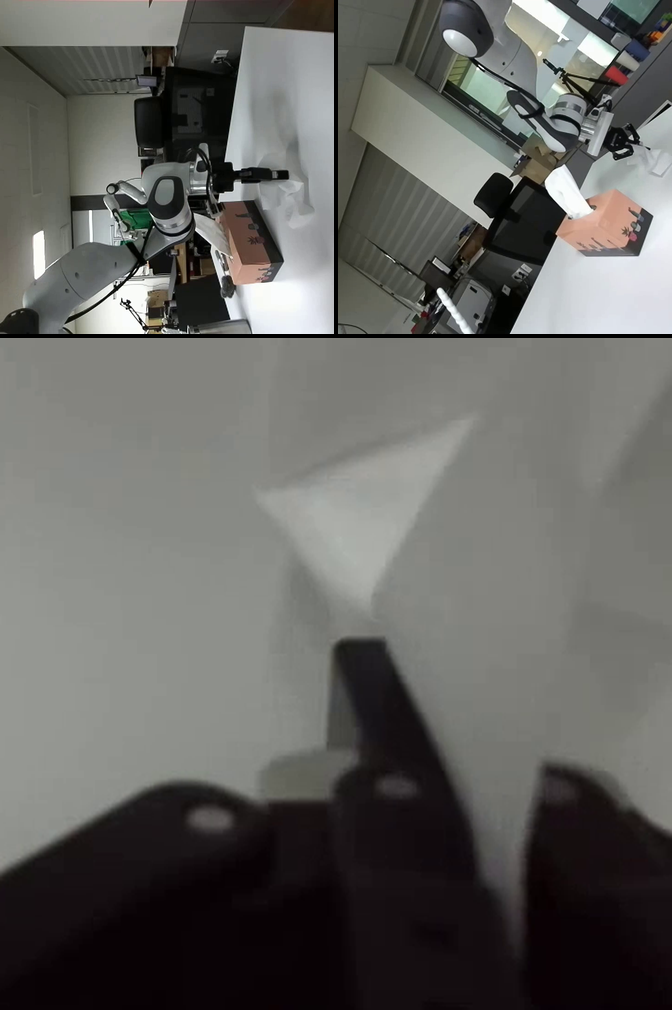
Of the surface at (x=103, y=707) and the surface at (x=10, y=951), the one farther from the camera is the surface at (x=103, y=707).
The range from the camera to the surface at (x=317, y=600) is 204 millimeters.
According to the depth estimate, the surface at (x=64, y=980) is 100 millimeters from the camera.
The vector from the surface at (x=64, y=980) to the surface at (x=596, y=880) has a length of 43 millimeters.
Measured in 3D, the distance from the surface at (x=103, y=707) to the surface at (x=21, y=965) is 118 millimeters.
